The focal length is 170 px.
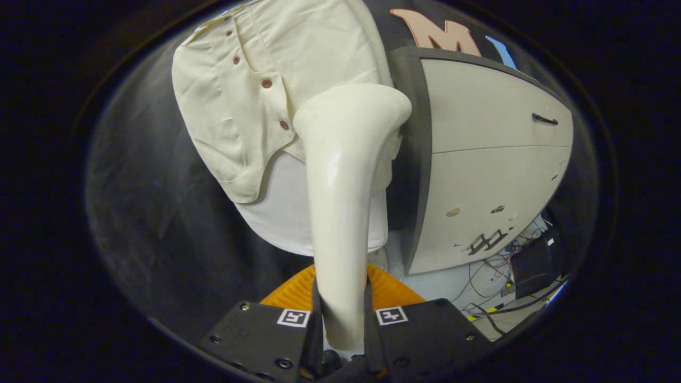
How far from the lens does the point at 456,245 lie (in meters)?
0.46

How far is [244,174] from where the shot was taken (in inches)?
10.50

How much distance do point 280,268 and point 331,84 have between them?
0.77 meters

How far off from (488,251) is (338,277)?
83.9 centimetres

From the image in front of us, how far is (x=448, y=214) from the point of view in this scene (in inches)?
12.40

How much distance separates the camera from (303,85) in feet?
0.53

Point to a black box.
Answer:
[534,263]

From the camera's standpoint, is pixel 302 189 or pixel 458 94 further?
pixel 302 189

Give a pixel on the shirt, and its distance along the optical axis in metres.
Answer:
(276, 96), 0.170 metres

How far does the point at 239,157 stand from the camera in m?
0.24

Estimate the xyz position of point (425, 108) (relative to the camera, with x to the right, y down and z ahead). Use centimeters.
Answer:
(9.0, -11.6, 15.6)

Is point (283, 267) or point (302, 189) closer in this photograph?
point (302, 189)

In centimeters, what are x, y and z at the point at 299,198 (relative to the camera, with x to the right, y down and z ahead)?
(-7.8, 0.0, 28.8)

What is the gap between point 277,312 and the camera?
6.5 cm

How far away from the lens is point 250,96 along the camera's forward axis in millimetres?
168

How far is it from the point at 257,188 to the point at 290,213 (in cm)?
8.3

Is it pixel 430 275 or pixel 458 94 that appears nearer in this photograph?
pixel 458 94

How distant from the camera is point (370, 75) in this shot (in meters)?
0.14

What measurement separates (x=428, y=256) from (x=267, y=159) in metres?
0.57

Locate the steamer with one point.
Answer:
[341,181]
